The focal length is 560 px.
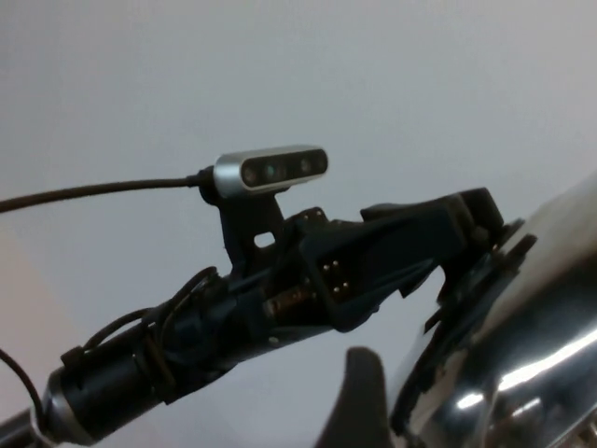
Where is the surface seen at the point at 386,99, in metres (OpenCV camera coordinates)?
(0.125, -0.190, 0.785)

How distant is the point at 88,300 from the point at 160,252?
23.8 centimetres

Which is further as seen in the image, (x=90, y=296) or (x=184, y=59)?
(x=90, y=296)

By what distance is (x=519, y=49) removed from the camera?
70.8 centimetres

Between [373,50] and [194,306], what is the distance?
546mm

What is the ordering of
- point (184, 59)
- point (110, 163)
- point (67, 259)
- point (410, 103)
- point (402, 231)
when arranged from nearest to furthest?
point (402, 231)
point (410, 103)
point (184, 59)
point (110, 163)
point (67, 259)

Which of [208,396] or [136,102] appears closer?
[136,102]

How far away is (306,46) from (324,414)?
0.701 metres

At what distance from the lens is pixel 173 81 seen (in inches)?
34.41

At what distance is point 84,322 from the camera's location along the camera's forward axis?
120.9 centimetres

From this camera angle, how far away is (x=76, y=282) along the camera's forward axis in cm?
116.8

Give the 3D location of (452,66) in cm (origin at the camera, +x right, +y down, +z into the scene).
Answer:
(20.3, -22.1, 74.2)

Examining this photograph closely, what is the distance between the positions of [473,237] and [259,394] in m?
0.971

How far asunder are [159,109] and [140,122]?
0.045 m

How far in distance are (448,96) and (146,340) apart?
0.552m

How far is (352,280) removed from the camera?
10.49 inches

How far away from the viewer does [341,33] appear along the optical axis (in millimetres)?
776

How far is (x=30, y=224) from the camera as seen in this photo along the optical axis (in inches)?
45.12

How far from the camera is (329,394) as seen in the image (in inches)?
43.07

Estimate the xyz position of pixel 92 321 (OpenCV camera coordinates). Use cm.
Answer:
(-42.9, 17.9, 119.8)

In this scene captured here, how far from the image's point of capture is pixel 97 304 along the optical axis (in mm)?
1174

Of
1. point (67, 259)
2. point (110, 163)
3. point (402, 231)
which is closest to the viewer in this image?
point (402, 231)

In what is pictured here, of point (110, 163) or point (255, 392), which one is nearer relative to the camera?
point (110, 163)
